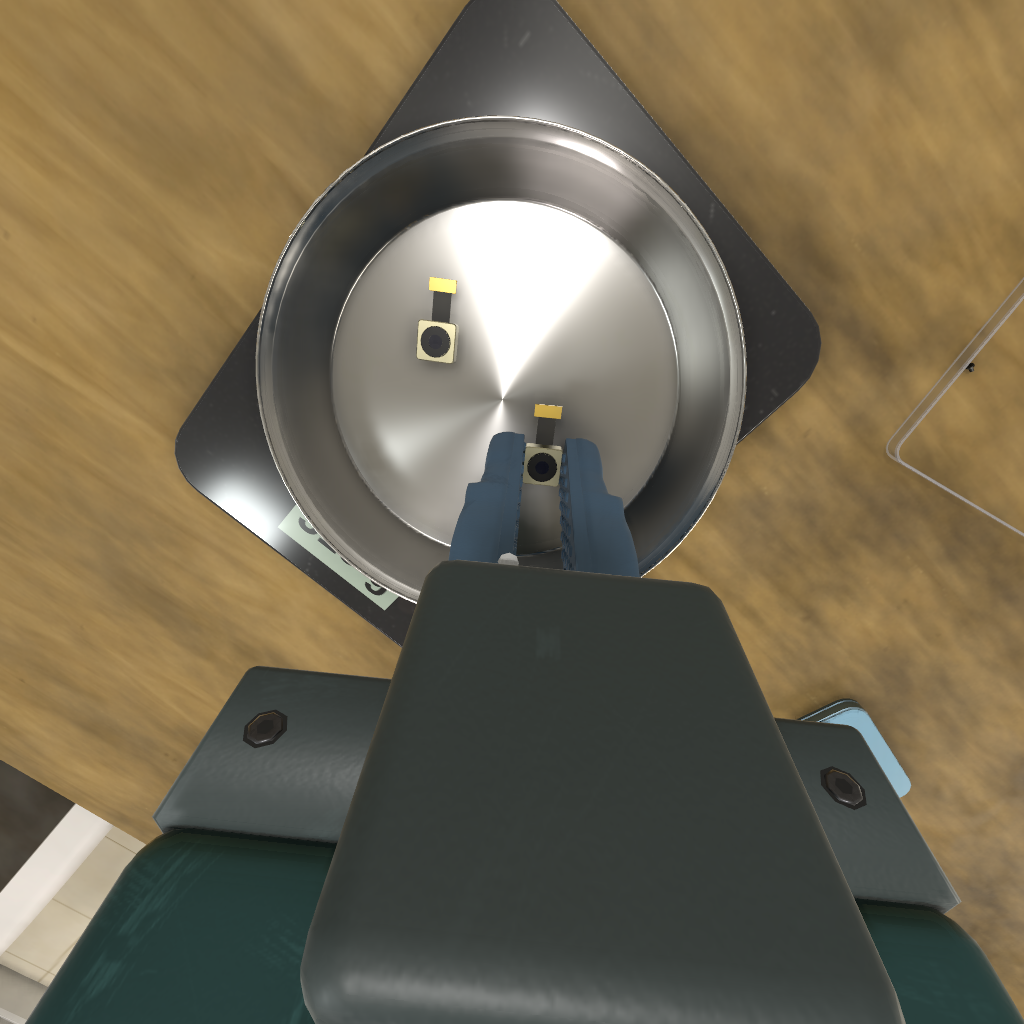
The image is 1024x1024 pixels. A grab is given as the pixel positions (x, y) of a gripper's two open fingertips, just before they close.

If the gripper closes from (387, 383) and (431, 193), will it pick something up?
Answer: No

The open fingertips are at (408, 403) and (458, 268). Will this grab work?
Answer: Yes

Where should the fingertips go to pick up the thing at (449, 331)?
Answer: [[388, 329], [489, 353]]

